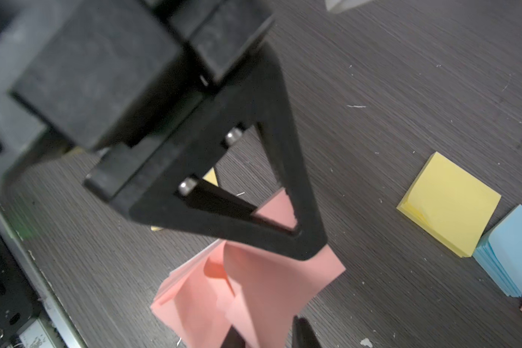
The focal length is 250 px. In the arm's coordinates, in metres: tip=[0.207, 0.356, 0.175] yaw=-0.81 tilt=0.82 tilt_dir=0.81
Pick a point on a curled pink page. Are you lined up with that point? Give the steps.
Curled pink page: at (211, 304)
Going straight down, the gripper lands at: (276, 329)
Gap right in the picture ≈ -0.028 m
Gap up in the picture ≈ 0.008 m
Picture right, in the arm's axes = (cos(yaw), sin(yaw)) = (cos(-0.81), sin(-0.81)) = (0.689, -0.724)
Picture up, in the arm's axes = (-sin(yaw), cos(yaw)) = (0.724, 0.689)
Move = gap right × picture right + gap up × picture up = -0.028 × (0.689, -0.724) + 0.008 × (0.724, 0.689) = (-0.013, 0.026) m
Target = tip + move = (0.207, 0.356) + (-0.013, 0.026) = (0.194, 0.382) m
Length of the move = √((-0.013)² + 0.026²) = 0.029 m
Lined up (within 0.02 m)? 0.029 ≥ 0.02, so no
